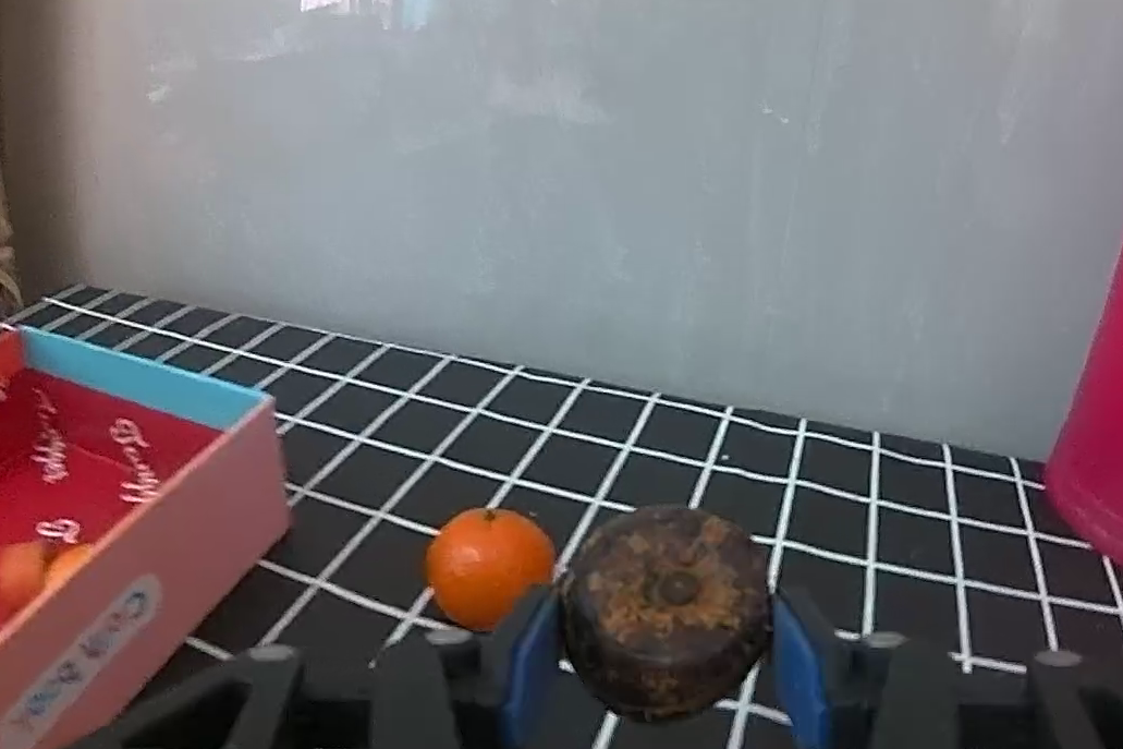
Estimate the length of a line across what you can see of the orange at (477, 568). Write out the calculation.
Actual span: about 4.2 cm
Edges: (437, 601), (534, 522)
Span in pixels = sqrt((534 - 437)^2 + (601 - 522)^2) = 125 px
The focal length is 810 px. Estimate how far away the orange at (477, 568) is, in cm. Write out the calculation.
Depth = focal length * actual span / span in pixels = 810 * 4.2 / 125 = 27.2 cm
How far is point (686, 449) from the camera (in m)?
0.390
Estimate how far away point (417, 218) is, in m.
0.459
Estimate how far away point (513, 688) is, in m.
0.095
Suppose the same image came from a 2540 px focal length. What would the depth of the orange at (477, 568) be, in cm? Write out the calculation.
Depth = focal length * actual span / span in pixels = 2540 * 4.2 / 125 = 85.3 cm
